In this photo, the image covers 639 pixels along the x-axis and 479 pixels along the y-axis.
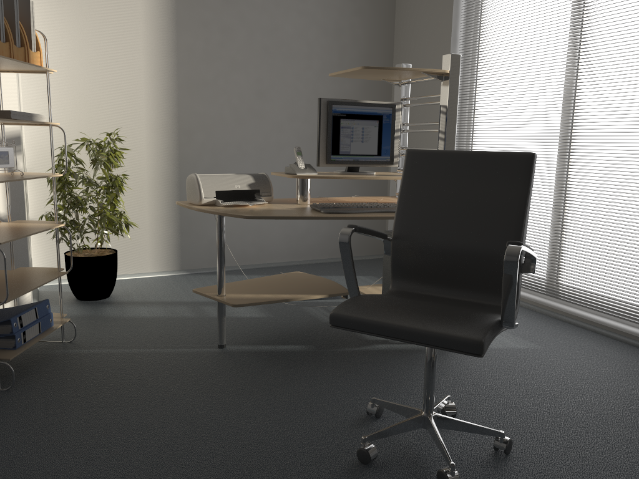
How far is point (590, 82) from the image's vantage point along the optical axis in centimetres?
344

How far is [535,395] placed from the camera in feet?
7.92

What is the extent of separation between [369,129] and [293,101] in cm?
166

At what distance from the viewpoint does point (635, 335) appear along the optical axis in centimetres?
307

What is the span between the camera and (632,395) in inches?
95.9

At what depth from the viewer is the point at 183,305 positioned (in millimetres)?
3597

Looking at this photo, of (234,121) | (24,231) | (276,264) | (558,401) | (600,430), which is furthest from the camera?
(276,264)

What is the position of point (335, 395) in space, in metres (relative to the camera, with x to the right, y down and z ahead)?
(0.07, 0.67, 2.36)

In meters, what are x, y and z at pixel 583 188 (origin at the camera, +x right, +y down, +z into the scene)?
(1.62, -0.31, 3.38)

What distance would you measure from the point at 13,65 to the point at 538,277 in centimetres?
328

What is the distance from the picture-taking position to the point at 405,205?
84.1 inches

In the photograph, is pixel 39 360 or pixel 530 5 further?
pixel 530 5

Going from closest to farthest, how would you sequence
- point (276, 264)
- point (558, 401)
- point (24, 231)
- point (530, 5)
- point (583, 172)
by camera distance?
1. point (558, 401)
2. point (24, 231)
3. point (583, 172)
4. point (530, 5)
5. point (276, 264)

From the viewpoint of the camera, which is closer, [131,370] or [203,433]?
[203,433]

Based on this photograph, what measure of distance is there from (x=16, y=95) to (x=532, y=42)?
3291mm

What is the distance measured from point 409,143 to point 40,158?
2934 millimetres

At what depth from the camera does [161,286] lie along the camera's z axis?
4061 millimetres

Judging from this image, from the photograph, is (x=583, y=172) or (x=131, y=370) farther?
(x=583, y=172)

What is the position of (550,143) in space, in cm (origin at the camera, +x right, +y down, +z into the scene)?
(156, -65, 373)

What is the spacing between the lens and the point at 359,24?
4805 mm

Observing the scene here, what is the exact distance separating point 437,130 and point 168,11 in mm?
2278

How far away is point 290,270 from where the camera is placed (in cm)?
467

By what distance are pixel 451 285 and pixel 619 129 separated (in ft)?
6.40
